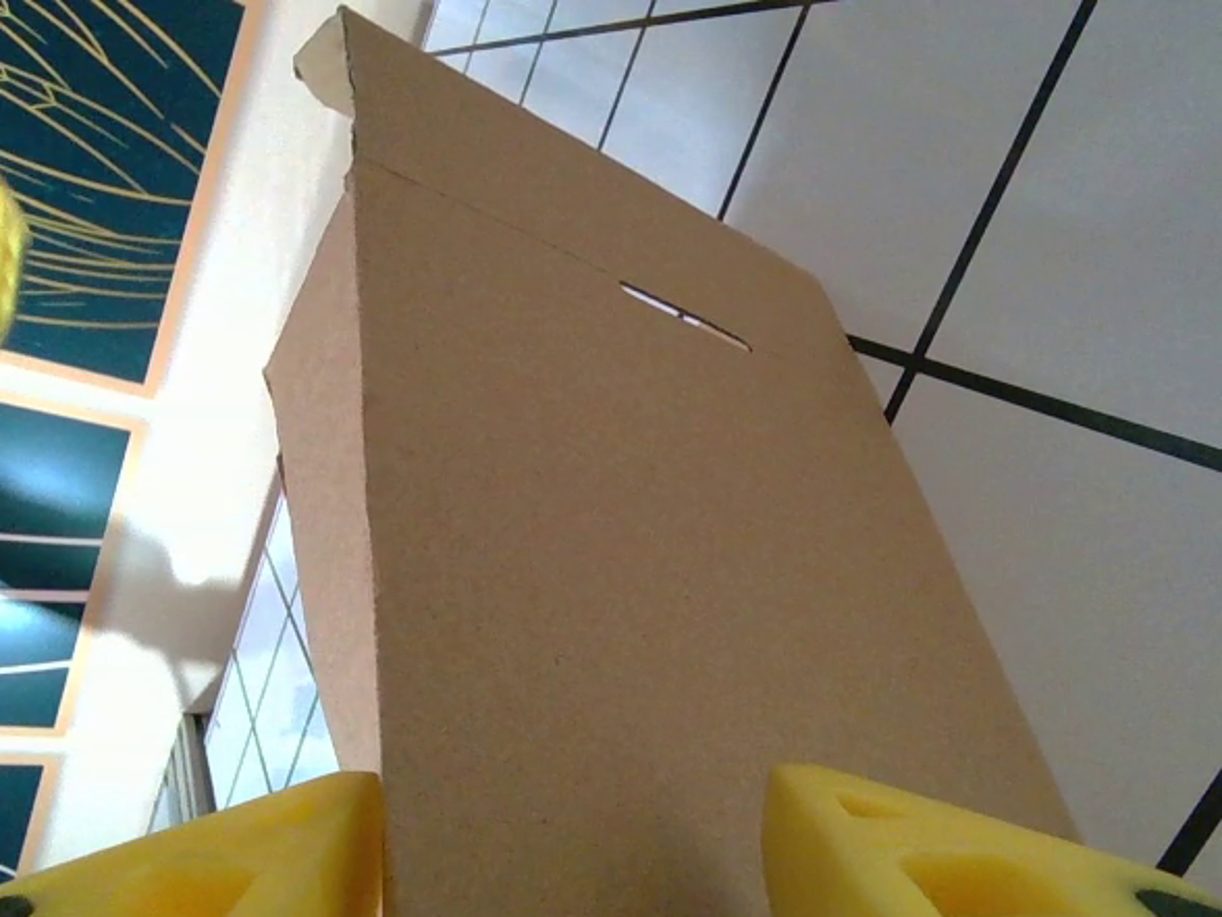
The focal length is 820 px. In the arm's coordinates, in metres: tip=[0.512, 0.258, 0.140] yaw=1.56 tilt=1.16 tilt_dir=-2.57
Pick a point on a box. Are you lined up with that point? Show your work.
Box: at (620, 624)
Where the gripper would land if it went straight down: (574, 810)
Error right in the picture ≈ -0.004 m
Error up in the picture ≈ 0.024 m
Picture right, in the arm's axes = (cos(yaw), sin(yaw)) = (cos(1.56), sin(1.56)) = (0.011, 1.000)
Picture up, in the arm's axes = (-sin(yaw), cos(yaw)) = (-1.000, 0.011)
Move = error right * picture right + error up * picture up = -0.004 * (0.011, 1.000) + 0.024 * (-1.000, 0.011) = (-0.024, -0.004) m
New position = tip + move = (0.512, 0.258) + (-0.024, -0.004) = (0.488, 0.254) m
Length of the move = sqrt((-0.024)^2 + (-0.004)^2) = 0.024 m
Lined up (within 0.02 m)? 0.024 >= 0.02, so no
